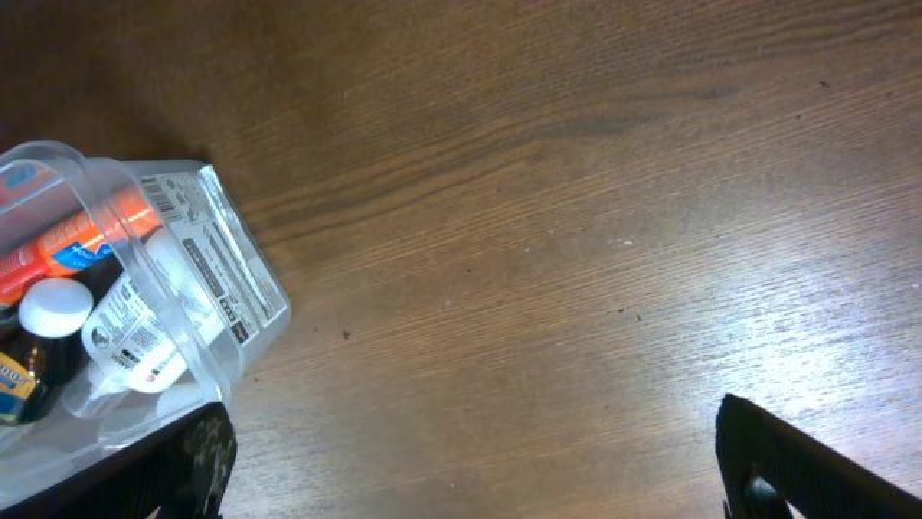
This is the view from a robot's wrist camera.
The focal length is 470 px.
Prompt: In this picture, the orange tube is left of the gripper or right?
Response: left

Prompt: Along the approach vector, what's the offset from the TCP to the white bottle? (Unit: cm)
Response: approximately 14.9 centimeters

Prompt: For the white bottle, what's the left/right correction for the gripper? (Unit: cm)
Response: left 19.0 centimeters

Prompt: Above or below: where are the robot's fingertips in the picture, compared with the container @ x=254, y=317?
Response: below

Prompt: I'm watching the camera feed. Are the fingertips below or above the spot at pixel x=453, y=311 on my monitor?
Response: below

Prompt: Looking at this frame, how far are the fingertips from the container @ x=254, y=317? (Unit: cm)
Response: approximately 18.4 centimeters

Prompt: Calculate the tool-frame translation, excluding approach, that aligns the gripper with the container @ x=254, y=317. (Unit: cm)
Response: left 10.7 centimeters, then down 5.9 centimeters

